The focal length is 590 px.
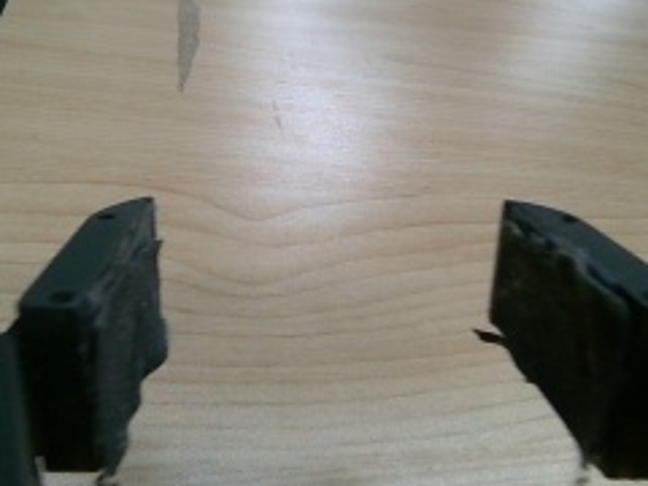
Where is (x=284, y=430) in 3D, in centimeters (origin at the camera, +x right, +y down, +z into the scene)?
(-0.9, 4.2, 13.0)

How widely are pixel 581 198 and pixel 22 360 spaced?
0.202 metres

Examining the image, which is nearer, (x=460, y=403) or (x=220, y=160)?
(x=460, y=403)

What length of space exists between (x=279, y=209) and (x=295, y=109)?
0.185 feet

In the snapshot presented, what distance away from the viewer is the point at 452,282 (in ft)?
0.572

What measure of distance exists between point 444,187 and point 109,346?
0.153 metres

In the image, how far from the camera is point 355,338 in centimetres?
15.2

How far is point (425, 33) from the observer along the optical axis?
0.950 ft

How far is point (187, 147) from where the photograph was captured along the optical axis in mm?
189

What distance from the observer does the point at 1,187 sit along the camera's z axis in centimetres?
15.8

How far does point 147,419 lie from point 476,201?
131 mm

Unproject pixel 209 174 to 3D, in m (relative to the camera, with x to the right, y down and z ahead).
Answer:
(-0.036, -0.022, 0.182)

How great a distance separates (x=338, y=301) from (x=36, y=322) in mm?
101

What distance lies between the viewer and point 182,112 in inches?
7.92

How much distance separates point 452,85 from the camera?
0.259m

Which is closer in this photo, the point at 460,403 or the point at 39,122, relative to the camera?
the point at 460,403

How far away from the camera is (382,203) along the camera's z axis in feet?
0.630

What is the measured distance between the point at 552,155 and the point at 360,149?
0.262ft

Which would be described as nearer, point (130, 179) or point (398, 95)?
point (130, 179)

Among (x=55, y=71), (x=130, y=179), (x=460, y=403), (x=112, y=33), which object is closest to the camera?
(x=460, y=403)

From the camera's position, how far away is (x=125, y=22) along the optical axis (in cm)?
23.4

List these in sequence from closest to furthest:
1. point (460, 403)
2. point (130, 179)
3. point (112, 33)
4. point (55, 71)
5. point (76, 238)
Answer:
point (76, 238) < point (460, 403) < point (130, 179) < point (55, 71) < point (112, 33)

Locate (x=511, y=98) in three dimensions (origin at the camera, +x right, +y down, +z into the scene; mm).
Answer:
(81, -63, 261)
